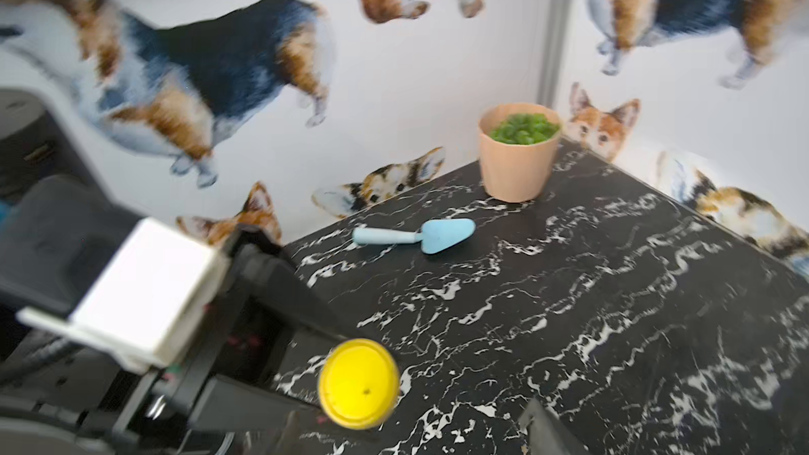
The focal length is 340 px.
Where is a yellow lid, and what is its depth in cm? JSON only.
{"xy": [359, 383], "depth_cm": 13.6}
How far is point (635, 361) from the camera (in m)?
0.402
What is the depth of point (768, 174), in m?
0.490
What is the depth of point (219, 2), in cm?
42.4
